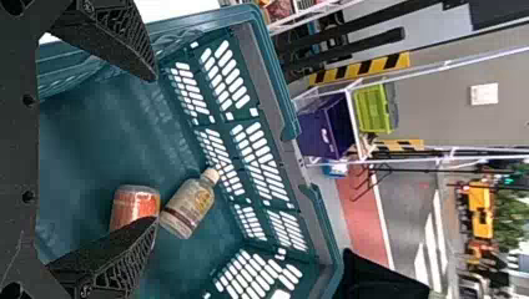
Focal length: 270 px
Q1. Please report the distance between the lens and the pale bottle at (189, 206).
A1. Looks like 45.8 cm.

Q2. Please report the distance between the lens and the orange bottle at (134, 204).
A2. Looks like 39.1 cm.

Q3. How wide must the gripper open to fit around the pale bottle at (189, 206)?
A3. About 6.6 cm, judging by the image.

